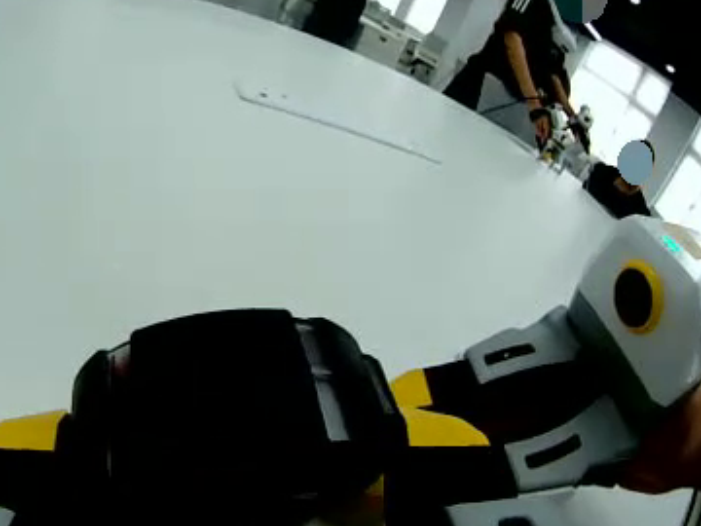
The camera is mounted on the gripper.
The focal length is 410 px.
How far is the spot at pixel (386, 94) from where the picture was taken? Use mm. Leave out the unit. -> 766
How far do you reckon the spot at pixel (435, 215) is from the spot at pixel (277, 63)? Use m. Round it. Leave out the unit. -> 0.36
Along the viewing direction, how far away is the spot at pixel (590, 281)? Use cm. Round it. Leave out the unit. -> 16
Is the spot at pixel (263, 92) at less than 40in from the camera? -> yes
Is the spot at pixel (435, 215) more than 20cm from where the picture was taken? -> yes
